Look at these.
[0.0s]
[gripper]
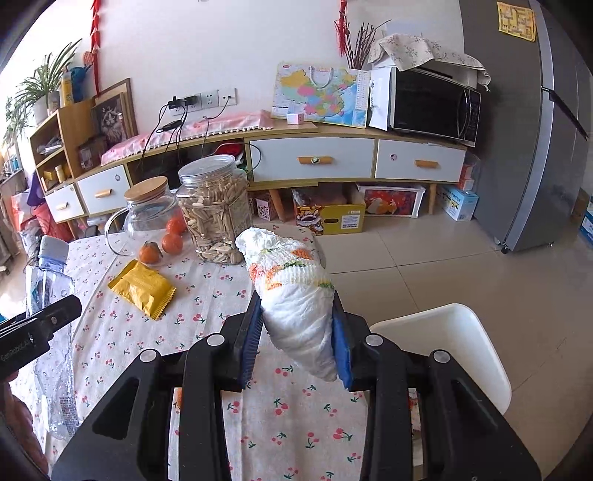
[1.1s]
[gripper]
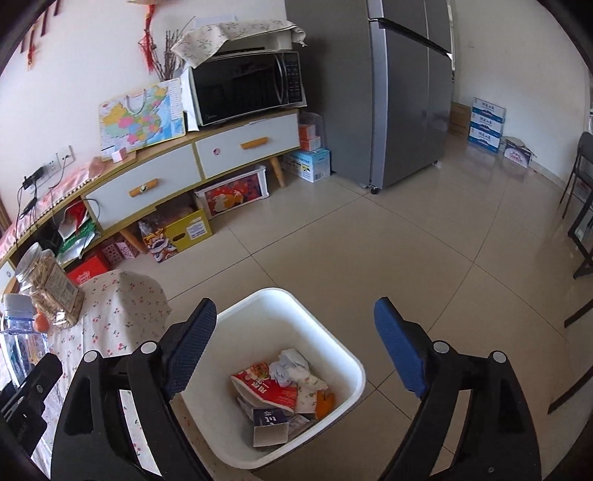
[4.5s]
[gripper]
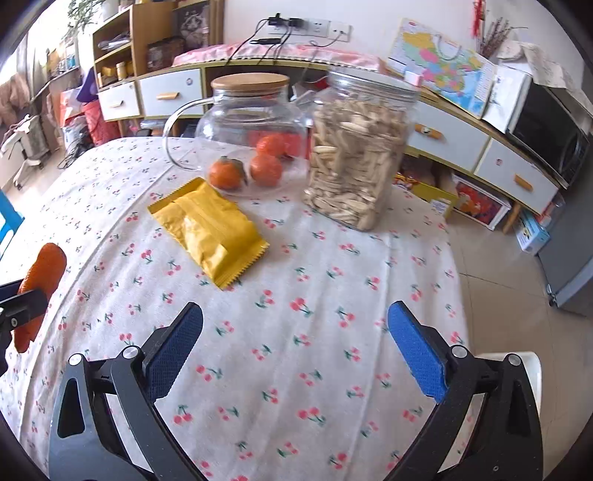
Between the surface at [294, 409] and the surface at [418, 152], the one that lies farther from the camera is the surface at [418, 152].
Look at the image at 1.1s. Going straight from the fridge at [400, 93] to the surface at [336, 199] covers 58.9 cm.
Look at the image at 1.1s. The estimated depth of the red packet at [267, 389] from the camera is 41.0 cm.
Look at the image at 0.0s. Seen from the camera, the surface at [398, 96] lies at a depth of 63.5 cm.
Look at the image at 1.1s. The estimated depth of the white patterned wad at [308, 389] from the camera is 41.3 cm.
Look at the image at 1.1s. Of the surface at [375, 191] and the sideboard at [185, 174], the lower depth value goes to the sideboard at [185, 174].
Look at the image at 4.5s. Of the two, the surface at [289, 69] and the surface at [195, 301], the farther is the surface at [289, 69].
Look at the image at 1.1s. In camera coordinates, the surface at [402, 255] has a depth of 74.6 cm.
